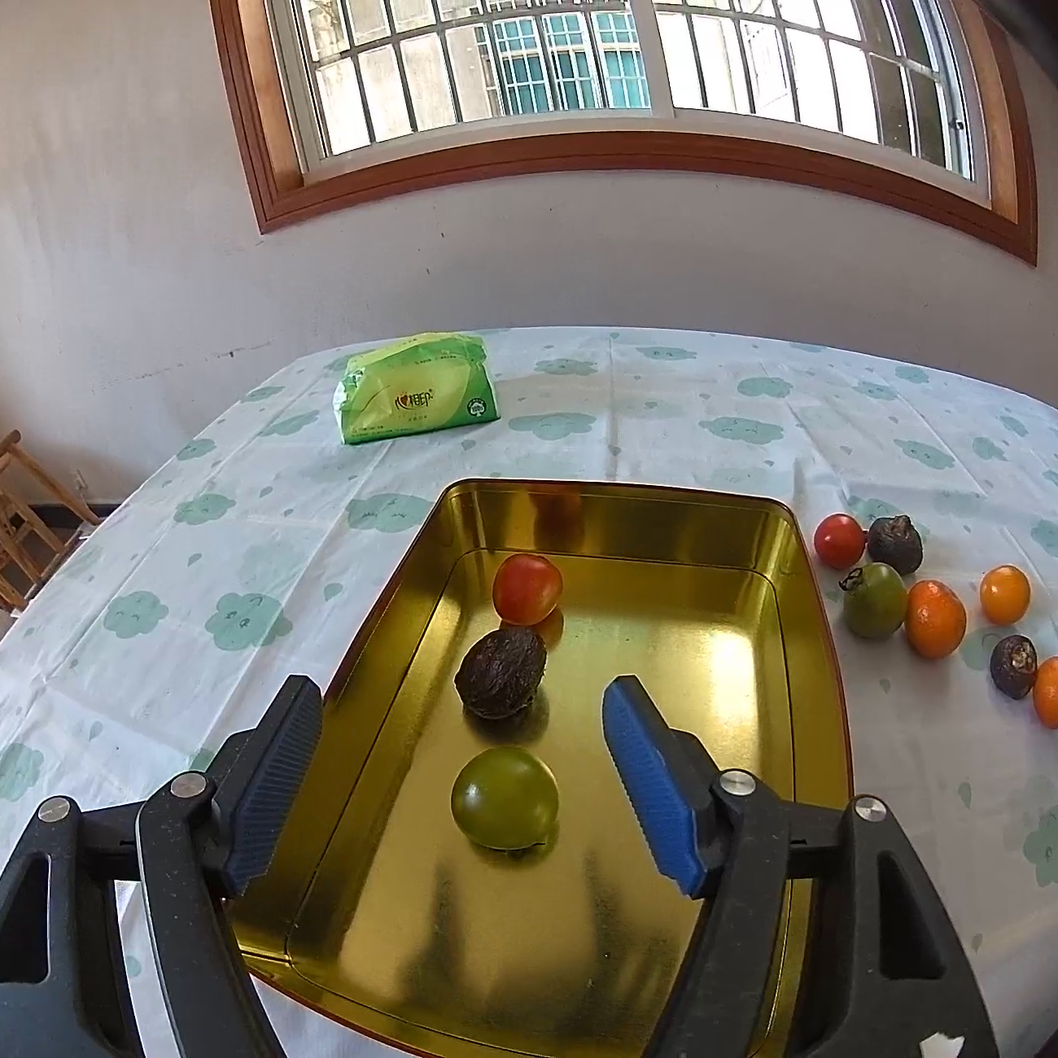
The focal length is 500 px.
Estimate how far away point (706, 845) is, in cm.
6.0
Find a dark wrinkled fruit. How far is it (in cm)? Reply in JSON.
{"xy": [500, 672], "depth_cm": 18.7}
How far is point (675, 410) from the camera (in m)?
0.381
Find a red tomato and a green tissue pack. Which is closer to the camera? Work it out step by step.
Red tomato: at (527, 588), depth ≈ 22.5 cm
Green tissue pack: at (417, 400), depth ≈ 39.6 cm
Depths: 22.5 < 39.6
Closer to the camera: red tomato
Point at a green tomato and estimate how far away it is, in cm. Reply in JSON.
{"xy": [504, 798], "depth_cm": 14.7}
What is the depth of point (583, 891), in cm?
14.1
